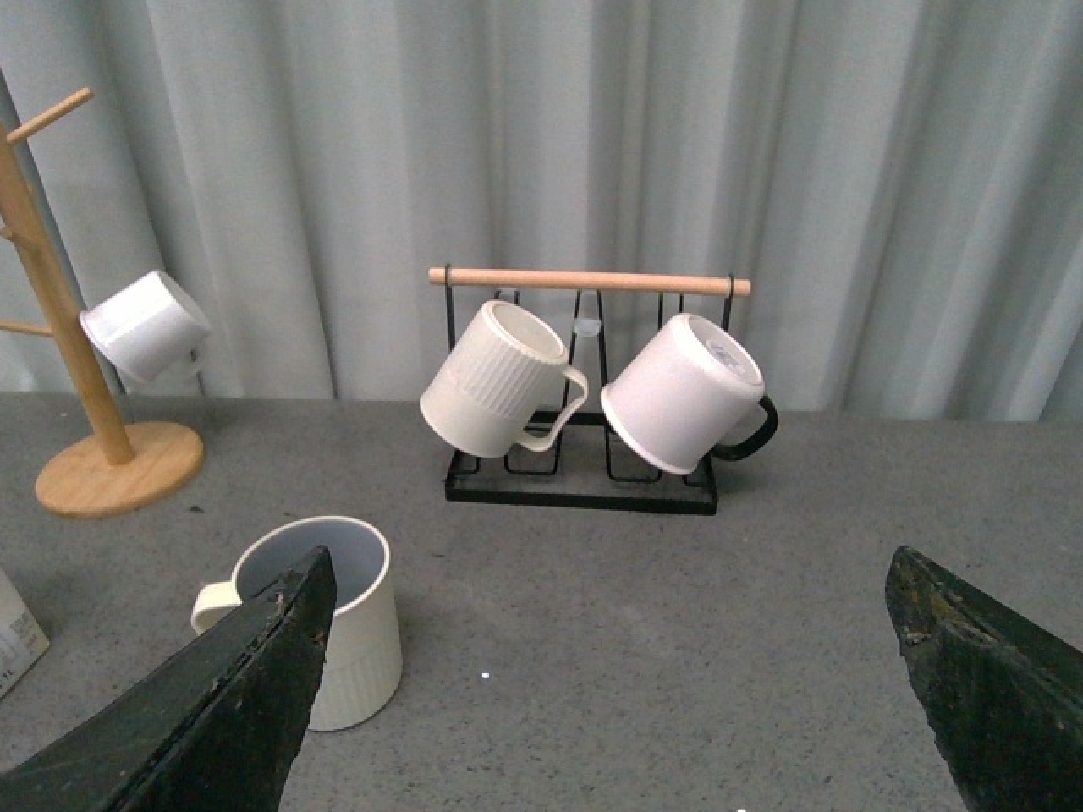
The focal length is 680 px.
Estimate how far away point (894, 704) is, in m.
0.40
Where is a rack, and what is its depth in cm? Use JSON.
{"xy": [588, 469], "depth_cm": 60.3}
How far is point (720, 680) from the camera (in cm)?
41.4
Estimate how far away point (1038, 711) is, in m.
0.07
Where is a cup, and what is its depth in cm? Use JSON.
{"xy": [510, 356], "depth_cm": 47.6}
